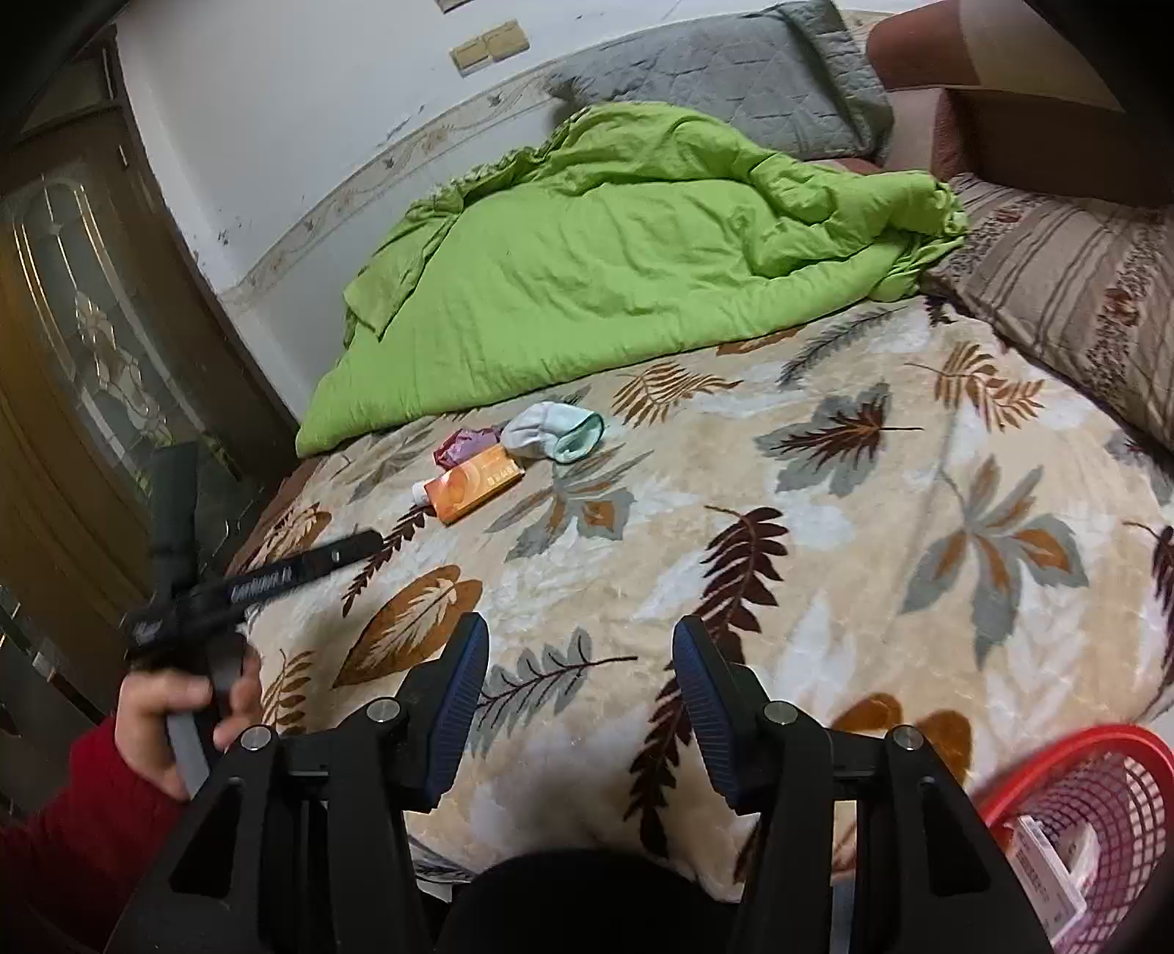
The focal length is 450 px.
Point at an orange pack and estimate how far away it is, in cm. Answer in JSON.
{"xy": [479, 483], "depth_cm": 46.4}
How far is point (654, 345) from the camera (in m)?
0.564
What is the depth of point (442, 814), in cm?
23.1
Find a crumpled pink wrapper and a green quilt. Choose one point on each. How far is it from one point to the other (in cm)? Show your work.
Crumpled pink wrapper: pixel (464, 444), depth ≈ 49.8 cm
Green quilt: pixel (624, 257), depth ≈ 61.8 cm
Offset across the image ≈ 37.4 cm
Depth offset = 61.8 − 49.8 = 12.0 cm
Total distance = √(offset across the image² + depth offset²) = √(37.4² + 12.0²) = 39.3 cm
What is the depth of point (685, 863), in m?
0.170
